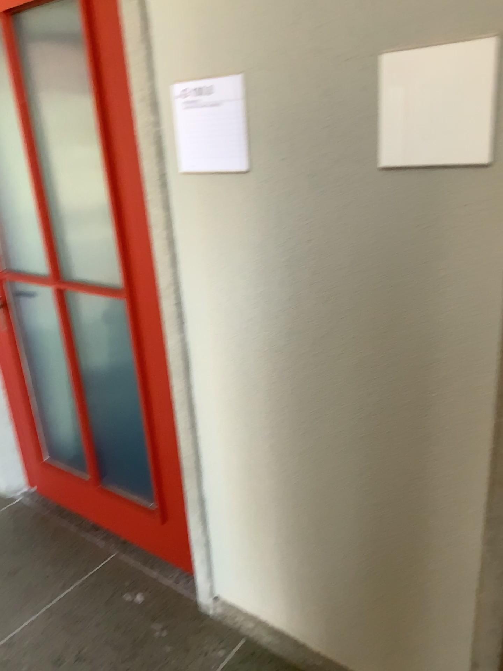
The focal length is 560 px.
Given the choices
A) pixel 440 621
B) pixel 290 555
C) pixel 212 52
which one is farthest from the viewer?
pixel 290 555

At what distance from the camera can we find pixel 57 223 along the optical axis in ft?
8.79

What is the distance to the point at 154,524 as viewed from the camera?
6.97ft

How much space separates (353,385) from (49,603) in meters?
1.51

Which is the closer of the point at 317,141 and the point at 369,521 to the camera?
the point at 317,141

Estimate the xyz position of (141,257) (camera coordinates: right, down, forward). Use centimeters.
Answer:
(-33, -22, 170)

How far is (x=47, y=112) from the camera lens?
2.90 metres

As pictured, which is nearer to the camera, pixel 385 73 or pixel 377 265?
pixel 385 73

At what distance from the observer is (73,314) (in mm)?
2070

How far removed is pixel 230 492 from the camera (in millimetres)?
1711

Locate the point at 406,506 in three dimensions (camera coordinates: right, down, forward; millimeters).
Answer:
(372, 425, 1334)

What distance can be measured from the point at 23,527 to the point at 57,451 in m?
0.44

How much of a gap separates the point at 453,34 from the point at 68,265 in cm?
220

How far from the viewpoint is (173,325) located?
5.21 feet

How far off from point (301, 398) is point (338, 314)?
0.26 meters

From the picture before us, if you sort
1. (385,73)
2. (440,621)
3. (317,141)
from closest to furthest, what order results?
(385,73), (317,141), (440,621)

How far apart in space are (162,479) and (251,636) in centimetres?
59

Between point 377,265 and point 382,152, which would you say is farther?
point 377,265

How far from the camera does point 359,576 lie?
1497 mm

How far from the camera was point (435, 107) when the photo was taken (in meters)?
1.02

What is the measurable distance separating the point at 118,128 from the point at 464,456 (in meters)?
1.24

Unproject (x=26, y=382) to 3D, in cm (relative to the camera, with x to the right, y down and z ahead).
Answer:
(-106, 26, 265)

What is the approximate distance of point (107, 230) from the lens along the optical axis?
10.7 feet
